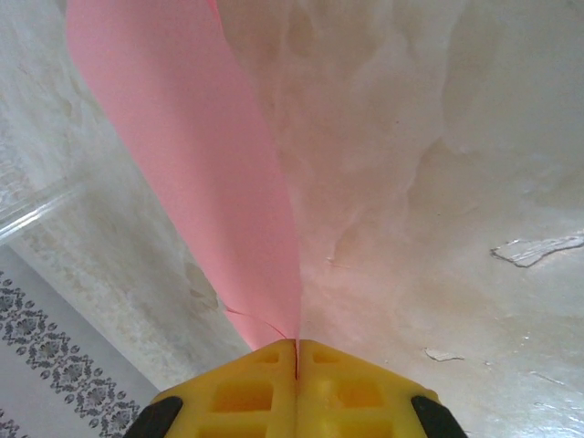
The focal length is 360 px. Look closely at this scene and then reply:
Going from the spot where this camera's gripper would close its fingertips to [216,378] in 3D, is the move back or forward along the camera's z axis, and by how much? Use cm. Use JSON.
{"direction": "back", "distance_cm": 2.3}

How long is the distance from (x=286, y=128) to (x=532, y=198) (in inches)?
2.30

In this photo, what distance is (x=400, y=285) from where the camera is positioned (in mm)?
105

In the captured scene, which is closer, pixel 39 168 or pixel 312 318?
pixel 312 318

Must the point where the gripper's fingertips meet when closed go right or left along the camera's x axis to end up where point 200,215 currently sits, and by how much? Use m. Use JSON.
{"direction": "left", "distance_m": 0.039}

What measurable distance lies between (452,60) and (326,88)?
2.7cm

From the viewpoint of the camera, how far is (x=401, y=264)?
0.328 feet

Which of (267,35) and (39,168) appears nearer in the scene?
(267,35)

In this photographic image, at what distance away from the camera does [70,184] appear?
23.0 cm

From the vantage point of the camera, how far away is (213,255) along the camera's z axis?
0.546 feet

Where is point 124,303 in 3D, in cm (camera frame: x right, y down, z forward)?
(-16.6, 8.0, 35.4)

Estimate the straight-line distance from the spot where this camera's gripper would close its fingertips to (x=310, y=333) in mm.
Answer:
66

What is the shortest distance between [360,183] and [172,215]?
4.17 inches

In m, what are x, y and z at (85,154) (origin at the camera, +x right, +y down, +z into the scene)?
(-0.107, -0.035, 0.185)

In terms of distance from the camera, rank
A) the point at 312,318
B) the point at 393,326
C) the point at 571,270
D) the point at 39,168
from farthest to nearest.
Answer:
the point at 39,168, the point at 312,318, the point at 393,326, the point at 571,270

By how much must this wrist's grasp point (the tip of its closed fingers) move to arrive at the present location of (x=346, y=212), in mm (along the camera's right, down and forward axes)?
(14, -38, 7)

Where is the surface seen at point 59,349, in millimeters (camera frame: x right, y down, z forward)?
(-421, 228, 643)

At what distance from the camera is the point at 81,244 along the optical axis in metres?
0.312

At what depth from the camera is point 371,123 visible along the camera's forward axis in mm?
79

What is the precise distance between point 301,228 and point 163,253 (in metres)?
0.117

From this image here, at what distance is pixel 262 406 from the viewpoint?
0.233ft

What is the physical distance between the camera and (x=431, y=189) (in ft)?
0.265

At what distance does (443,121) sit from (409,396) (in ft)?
0.170

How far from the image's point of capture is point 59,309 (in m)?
0.671

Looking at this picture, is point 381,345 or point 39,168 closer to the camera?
point 381,345

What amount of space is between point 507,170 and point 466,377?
2.95 inches

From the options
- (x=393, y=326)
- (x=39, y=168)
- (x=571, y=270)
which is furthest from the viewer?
(x=39, y=168)
